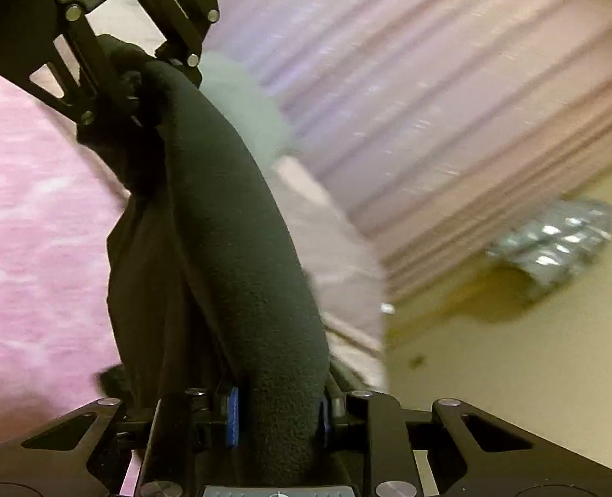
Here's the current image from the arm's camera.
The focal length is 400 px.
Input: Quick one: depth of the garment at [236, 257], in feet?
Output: I'd estimate 0.4 feet.
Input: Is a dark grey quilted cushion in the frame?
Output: Nope
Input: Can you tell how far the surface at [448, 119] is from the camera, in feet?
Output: It's 5.8 feet away.
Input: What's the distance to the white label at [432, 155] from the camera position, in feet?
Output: No white label in view, so I can't say.
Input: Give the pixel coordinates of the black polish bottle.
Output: I don't see a black polish bottle.
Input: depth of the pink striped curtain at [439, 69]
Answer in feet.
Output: About 5.5 feet.
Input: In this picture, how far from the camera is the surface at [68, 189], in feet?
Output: Around 2.5 feet.
